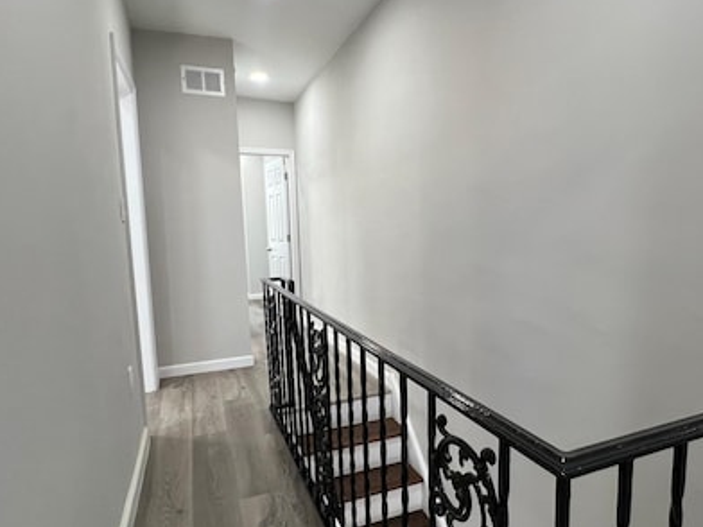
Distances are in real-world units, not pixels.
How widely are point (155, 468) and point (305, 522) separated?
103 centimetres

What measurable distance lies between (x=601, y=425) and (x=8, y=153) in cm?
191

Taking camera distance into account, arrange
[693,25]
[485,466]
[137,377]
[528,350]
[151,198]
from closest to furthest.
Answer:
[485,466]
[693,25]
[528,350]
[137,377]
[151,198]

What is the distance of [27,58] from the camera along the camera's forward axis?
4.27 ft

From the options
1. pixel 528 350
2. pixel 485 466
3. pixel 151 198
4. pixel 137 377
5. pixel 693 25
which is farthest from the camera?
pixel 151 198

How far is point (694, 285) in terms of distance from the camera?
134cm

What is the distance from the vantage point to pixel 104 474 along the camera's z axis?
1785 mm

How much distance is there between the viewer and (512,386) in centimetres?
215

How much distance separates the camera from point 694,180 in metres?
1.33

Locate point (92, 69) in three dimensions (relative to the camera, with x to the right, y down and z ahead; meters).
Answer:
(-1.07, -0.81, 2.20)

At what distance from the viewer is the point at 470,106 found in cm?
238

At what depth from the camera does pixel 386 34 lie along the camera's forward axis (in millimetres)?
3297

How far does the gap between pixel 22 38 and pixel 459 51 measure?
1.86 m

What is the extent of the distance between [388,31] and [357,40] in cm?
58

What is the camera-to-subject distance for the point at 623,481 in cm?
74

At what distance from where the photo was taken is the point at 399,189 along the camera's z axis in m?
3.19

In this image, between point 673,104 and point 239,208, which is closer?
point 673,104

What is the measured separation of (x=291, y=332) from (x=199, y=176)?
2148 millimetres

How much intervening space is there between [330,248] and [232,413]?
187 centimetres

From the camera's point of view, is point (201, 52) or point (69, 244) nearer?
point (69, 244)

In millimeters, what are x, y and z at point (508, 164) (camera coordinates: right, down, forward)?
(706, -437, 2119)

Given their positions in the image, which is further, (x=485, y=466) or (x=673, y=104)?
(x=673, y=104)

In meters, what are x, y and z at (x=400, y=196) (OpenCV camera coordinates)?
(0.34, -0.43, 3.16)
